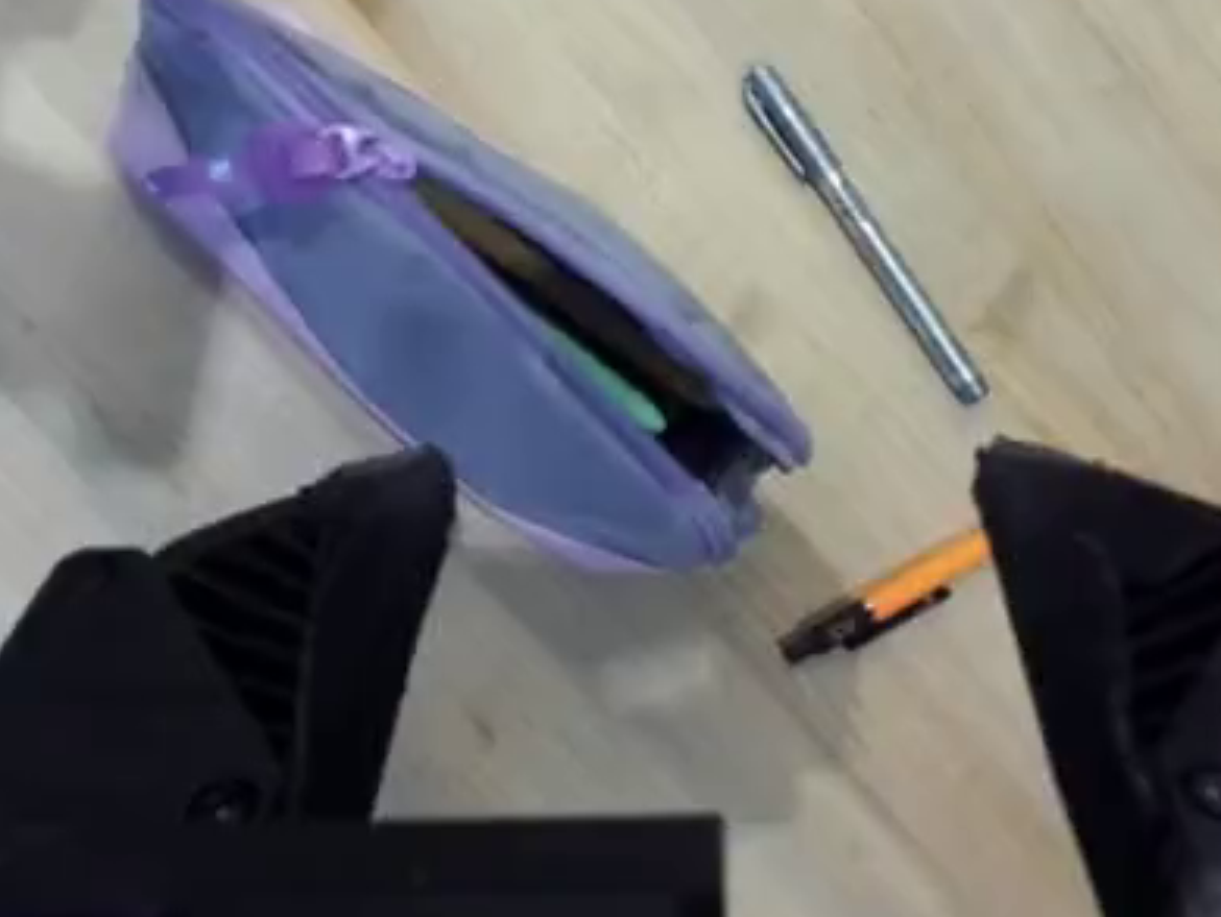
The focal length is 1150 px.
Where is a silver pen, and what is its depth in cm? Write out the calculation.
Pixel: (777, 114)
Opposite edges: (748, 70), (983, 395)
Size in pixels = √((983 − 748)² + (395 − 70)²) = 401 px
Real size ≈ 14.2 cm
Distance = focal length × real size / size in pixels = 1150 × 14.2 / 401 = 40.7 cm
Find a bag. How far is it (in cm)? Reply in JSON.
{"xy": [464, 292], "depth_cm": 28.4}
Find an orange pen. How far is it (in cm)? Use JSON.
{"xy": [912, 589], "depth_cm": 39.5}
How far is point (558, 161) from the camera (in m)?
0.385
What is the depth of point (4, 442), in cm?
32.9
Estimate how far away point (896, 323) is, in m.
0.414
